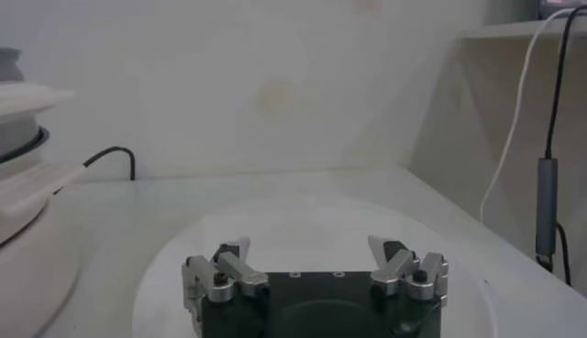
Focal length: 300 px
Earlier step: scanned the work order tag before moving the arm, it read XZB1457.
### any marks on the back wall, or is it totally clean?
It has a faint yellowish smudge near the middle.

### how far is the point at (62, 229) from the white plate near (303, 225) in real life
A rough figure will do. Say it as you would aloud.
two hundred sixty millimetres

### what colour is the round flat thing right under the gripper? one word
White

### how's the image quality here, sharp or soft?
The image is soft and a bit blurry, especially in the background.

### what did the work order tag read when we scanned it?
It read XZB1457

